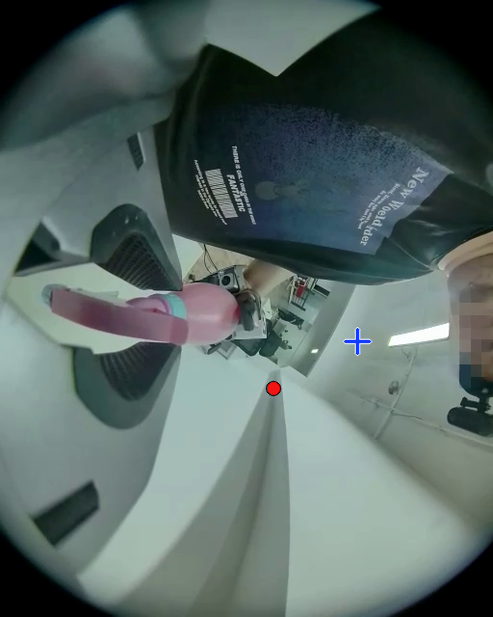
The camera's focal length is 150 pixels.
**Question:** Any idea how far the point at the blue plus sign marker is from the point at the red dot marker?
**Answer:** The actual distance between the point at the blue plus sign marker and the point at the red dot marker is close to 2.70 meters.

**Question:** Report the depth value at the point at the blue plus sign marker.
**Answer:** In camera coordinates, the point at the blue plus sign marker has a depth of 3.13 meters.

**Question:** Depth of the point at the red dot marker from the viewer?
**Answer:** The depth of the point at the red dot marker is 1.92 meters.

